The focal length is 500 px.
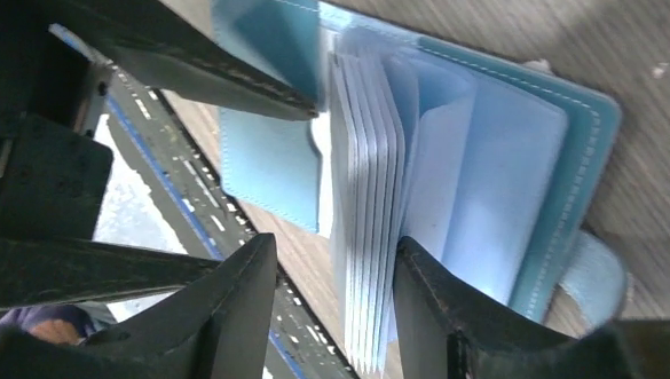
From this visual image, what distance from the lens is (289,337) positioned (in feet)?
1.054

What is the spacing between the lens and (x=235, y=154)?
0.774 feet

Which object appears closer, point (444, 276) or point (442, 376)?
point (442, 376)

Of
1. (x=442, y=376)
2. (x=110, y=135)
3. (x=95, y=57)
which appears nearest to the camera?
(x=442, y=376)

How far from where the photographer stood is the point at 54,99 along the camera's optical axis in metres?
0.178

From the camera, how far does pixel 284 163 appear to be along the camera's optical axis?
221 millimetres

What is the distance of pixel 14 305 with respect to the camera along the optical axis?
12.8cm

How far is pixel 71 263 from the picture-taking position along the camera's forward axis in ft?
0.450

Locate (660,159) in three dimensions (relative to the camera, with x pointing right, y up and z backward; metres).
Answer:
(0.076, 0.007, -0.114)

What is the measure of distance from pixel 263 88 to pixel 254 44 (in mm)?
39

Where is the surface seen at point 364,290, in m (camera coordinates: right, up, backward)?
(0.008, -0.027, -0.135)

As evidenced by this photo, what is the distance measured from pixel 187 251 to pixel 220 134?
0.159 m

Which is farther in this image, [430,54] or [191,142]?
[191,142]

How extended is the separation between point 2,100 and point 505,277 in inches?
6.15

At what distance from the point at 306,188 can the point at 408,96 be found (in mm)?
100

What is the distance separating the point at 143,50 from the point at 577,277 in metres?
0.146

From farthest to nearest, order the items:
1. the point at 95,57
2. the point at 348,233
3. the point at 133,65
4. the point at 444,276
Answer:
the point at 95,57, the point at 133,65, the point at 348,233, the point at 444,276

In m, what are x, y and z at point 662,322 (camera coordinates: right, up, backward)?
(0.023, -0.009, -0.034)

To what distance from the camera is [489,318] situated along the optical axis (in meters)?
0.082

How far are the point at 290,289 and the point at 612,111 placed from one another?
21.2 centimetres

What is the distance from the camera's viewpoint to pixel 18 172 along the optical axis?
0.153 meters

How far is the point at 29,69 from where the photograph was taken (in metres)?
0.149

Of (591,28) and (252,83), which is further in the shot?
(252,83)
